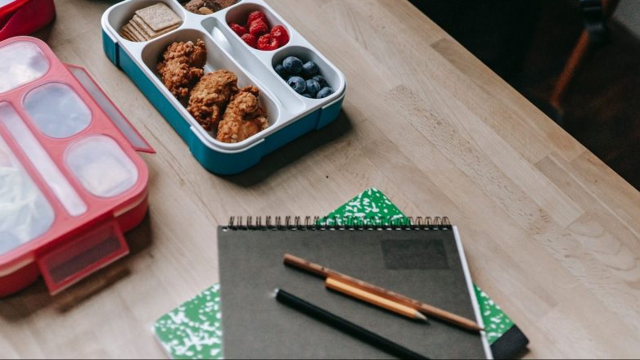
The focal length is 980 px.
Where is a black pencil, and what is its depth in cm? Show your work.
Pixel: (344, 326)
Edge pixels: (274, 292), (426, 357)
Span in the image = sqrt((426 - 274)^2 + (357 - 292)^2) = 165 px
Real span ≈ 13.8 cm
Distance from the camera = focal length * real span / span in the image = 980 * 13.8 / 165 = 82.0 cm
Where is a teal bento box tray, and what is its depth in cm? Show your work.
Pixel: (229, 58)
Edge pixels: (112, 6), (322, 127)
Span in the image = sqrt((322 - 112)^2 + (127 - 6)^2) = 242 px
Real span ≈ 24.1 cm
Distance from the camera = focal length * real span / span in the image = 980 * 24.1 / 242 = 97.6 cm
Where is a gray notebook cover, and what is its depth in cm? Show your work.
Pixel: (352, 257)
Edge pixels: (221, 290), (472, 294)
Span in the image = sqrt((472 - 221)^2 + (294 - 290)^2) = 251 px
Real span ≈ 21.7 cm
Distance from the camera = focal length * real span / span in the image = 980 * 21.7 / 251 = 84.7 cm
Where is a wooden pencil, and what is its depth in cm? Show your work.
Pixel: (382, 292)
Edge pixels: (283, 257), (483, 329)
Span in the image = sqrt((483 - 283)^2 + (329 - 257)^2) = 213 px
Real span ≈ 18.1 cm
Distance from the camera = focal length * real span / span in the image = 980 * 18.1 / 213 = 83.3 cm
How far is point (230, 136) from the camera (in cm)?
90.6
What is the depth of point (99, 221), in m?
0.826
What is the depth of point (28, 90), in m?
0.900
